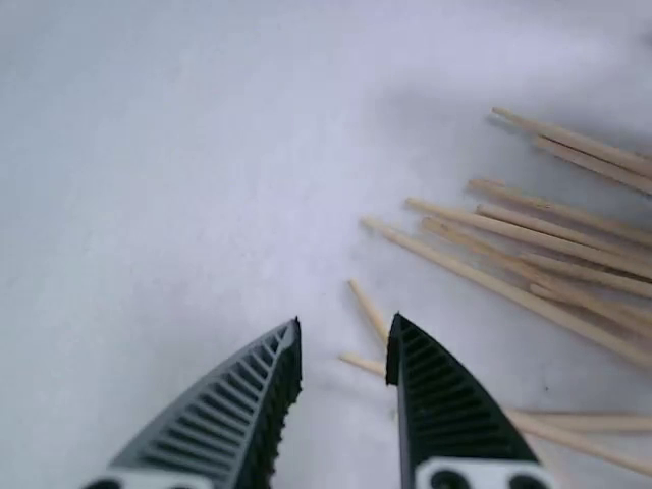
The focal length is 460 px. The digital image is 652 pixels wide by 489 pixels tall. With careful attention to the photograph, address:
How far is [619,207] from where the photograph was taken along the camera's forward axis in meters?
0.18

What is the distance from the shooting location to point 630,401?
0.499 ft

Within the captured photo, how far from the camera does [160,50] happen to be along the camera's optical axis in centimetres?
28.3

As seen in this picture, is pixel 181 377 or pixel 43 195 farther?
pixel 43 195

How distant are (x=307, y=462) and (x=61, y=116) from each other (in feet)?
0.78

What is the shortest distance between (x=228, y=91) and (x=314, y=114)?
0.177ft

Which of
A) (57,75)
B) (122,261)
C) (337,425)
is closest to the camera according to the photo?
(337,425)

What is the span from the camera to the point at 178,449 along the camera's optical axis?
0.283 feet

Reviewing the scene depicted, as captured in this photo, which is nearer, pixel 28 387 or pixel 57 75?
pixel 28 387

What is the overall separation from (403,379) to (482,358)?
7.2cm

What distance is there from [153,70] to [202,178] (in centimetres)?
9.2

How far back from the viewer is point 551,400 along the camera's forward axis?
15.7 centimetres

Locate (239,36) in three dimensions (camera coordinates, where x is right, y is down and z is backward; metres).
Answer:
(-0.045, -0.119, -0.272)

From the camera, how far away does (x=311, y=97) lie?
0.24 m

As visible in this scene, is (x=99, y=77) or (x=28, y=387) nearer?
(x=28, y=387)

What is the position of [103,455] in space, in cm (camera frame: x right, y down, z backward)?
(-8.3, 8.4, -18.1)

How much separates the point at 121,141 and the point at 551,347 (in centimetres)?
23.0

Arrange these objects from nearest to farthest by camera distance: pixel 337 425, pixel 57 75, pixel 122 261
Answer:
1. pixel 337 425
2. pixel 122 261
3. pixel 57 75

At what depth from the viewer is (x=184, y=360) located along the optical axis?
0.19m

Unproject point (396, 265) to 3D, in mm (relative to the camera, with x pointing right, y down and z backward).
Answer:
(33, 11, -190)

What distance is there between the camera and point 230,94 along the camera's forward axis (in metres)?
0.25

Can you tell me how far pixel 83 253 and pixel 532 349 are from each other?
0.20 m

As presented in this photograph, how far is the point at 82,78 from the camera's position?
0.29 meters
